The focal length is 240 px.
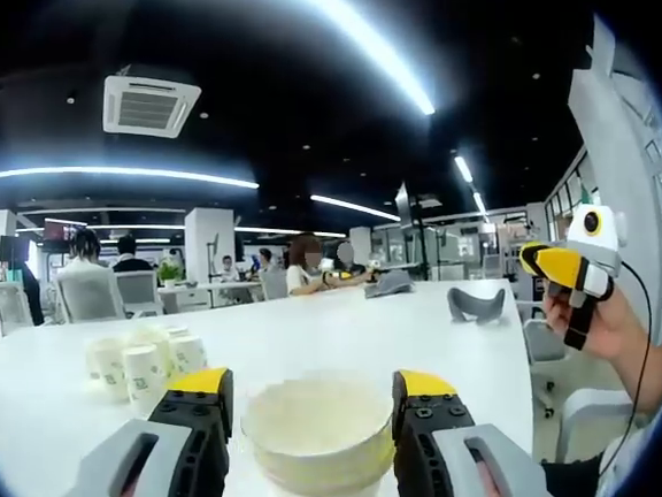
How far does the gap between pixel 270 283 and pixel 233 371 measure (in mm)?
1473

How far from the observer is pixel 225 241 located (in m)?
4.762

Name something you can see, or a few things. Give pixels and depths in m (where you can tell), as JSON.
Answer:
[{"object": "white worktop", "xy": [298, 330], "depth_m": 0.645}, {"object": "nested cups", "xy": [317, 452]}]

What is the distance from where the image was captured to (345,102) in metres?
2.348

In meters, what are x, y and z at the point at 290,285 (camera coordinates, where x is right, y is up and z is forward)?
(-0.287, -0.262, 1.683)

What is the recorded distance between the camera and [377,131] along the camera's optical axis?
9.641 ft

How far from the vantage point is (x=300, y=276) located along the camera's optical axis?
5.620 ft

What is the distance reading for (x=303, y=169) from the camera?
3833 mm

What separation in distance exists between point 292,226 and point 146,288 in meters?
3.842

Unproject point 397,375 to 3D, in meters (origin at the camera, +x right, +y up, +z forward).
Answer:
(0.032, -0.059, 0.101)

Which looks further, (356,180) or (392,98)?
(356,180)

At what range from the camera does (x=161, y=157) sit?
2.616 meters

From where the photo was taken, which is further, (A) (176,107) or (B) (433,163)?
(B) (433,163)

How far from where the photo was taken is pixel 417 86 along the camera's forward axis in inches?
75.10

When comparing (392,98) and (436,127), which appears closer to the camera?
(392,98)

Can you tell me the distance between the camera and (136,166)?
2572mm

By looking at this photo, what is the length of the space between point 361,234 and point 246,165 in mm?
2794

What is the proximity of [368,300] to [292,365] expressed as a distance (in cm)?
71.9
